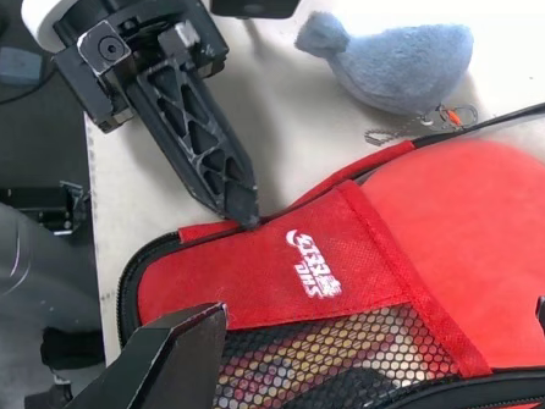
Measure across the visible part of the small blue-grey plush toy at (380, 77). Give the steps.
Physical size ~ 4.1 cm
Opposite edges: (377, 108), (385, 29)
Size in pixels = sqrt((385 - 377)**2 + (108 - 29)**2) = 79 px
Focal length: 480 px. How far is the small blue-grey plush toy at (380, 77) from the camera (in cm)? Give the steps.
Depth = focal length * physical size / size in pixels = 480 * 4.1 / 79 = 24.9 cm
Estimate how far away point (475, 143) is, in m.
0.263
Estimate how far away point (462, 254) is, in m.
0.224
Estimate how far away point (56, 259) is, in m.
0.506
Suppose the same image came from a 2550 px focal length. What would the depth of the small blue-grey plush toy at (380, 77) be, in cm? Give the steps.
Depth = focal length * physical size / size in pixels = 2550 * 4.1 / 79 = 132.3 cm
